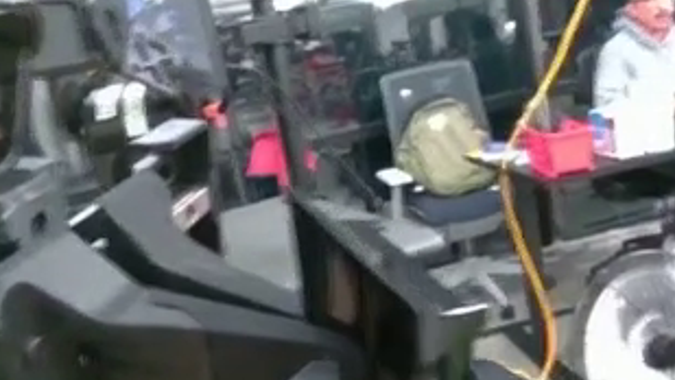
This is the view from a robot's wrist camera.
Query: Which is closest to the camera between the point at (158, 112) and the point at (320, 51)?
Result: The point at (158, 112).
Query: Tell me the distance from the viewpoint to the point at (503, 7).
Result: Around 3.67 m.
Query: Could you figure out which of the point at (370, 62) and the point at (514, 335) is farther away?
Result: The point at (370, 62).
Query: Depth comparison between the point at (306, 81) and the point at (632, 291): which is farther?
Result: The point at (306, 81).
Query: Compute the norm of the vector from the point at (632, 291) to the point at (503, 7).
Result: Around 2.11 m.
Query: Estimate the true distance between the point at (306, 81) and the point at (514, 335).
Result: Around 1.63 m.
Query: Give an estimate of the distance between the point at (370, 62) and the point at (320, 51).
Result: Around 0.26 m.
